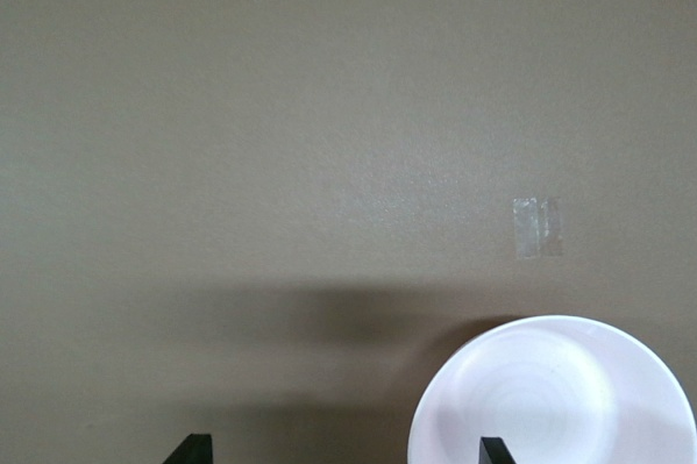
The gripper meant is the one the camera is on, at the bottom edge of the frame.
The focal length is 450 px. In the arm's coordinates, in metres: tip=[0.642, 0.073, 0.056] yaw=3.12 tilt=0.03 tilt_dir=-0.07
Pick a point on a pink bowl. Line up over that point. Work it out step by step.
Pink bowl: at (582, 421)
Where the gripper would land: (359, 385)
Gap right in the image ≈ 0.111 m
Gap up in the image ≈ -0.020 m
Image right, in the arm's axes = (cos(yaw), sin(yaw)) = (cos(3.12), sin(3.12)) = (-1.000, 0.022)
Image up, in the arm's axes = (-sin(yaw), cos(yaw)) = (-0.022, -1.000)
Move = gap right × image right + gap up × image up = 0.111 × (-1.000, 0.022) + (-0.020) × (-0.022, -1.000) = (-0.111, 0.022) m
New position = tip + move = (0.642, 0.073) + (-0.111, 0.022) = (0.531, 0.095) m
Distance to move = √((-0.111)² + 0.022²) = 0.113 m
Already lined up (within 0.02 m)? 0.113 ≥ 0.02, so no
